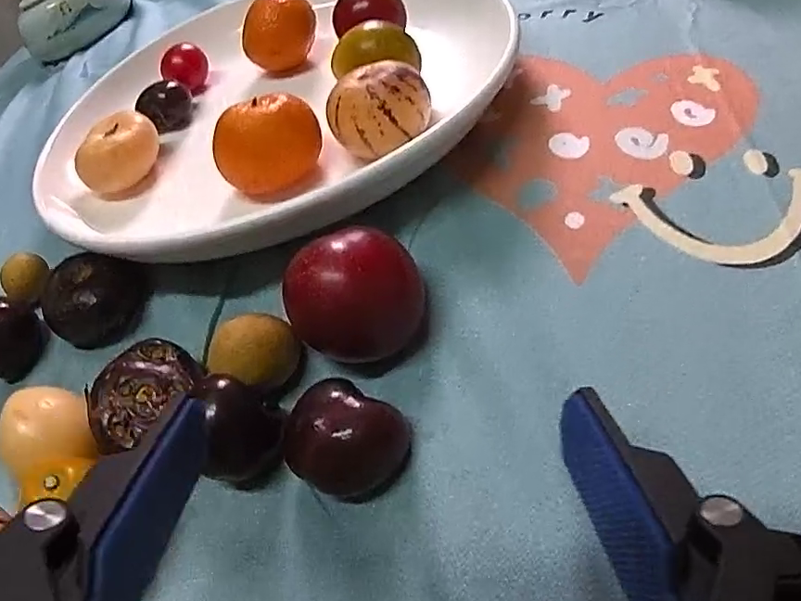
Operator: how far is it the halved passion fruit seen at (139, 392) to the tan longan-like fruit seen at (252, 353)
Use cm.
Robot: 4
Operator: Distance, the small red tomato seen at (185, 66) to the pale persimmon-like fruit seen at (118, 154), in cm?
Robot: 9
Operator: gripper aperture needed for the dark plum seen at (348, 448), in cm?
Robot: 3
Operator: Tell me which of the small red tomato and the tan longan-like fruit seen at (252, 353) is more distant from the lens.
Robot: small red tomato
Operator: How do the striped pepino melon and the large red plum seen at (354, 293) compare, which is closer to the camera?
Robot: large red plum
